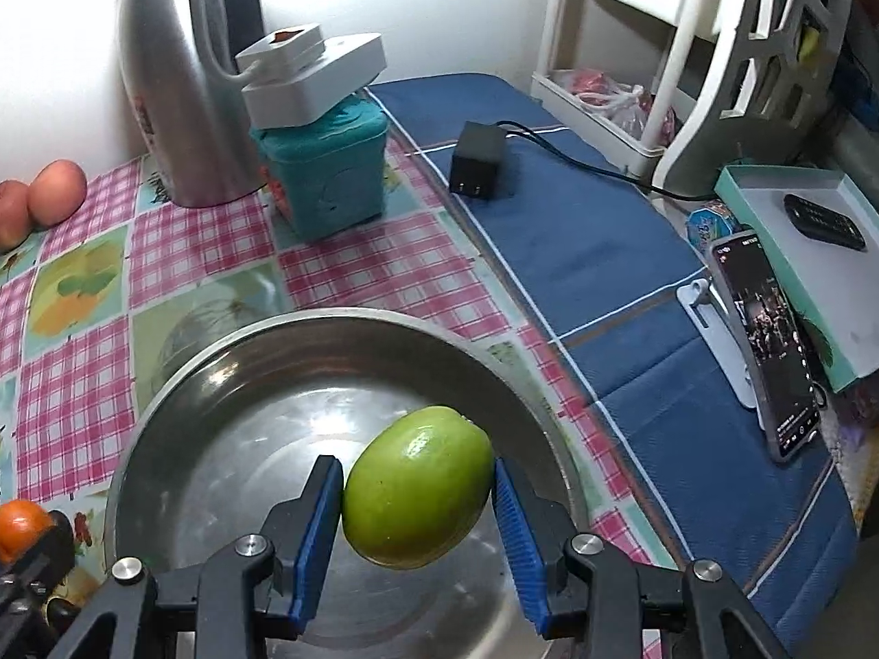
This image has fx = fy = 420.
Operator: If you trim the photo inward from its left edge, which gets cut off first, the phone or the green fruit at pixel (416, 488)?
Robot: the green fruit
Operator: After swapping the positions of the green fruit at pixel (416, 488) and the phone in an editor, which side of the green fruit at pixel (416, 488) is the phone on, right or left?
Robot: left
